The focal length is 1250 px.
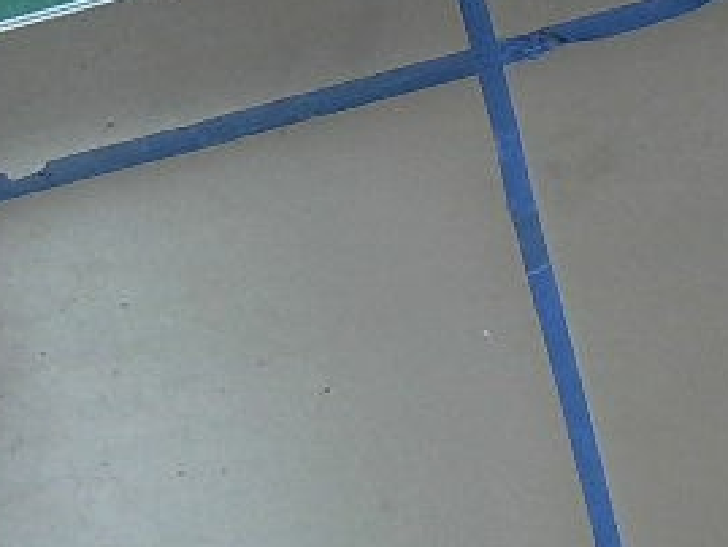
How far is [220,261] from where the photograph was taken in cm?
49.7

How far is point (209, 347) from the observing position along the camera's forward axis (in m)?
0.503

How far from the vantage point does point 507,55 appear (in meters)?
0.479

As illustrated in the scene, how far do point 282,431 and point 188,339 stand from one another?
0.053 meters

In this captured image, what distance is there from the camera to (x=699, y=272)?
1.596 feet

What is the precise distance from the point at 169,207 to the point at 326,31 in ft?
0.301

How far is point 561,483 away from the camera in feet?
1.647

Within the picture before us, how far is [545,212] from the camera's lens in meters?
0.487

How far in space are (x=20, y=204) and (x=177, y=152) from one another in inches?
2.56

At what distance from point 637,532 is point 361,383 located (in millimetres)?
128

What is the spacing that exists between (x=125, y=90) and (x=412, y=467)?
18.6 cm

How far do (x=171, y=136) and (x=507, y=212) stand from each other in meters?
0.134

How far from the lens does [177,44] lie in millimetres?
486

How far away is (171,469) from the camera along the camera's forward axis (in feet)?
1.677

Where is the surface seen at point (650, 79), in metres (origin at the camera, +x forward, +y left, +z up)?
(0.477, -0.111, 0.075)

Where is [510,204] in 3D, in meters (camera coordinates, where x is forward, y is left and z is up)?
(0.487, -0.057, 0.027)

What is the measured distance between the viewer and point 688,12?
0.473 meters

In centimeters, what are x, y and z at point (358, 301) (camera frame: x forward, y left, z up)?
(49.7, 0.2, -1.1)
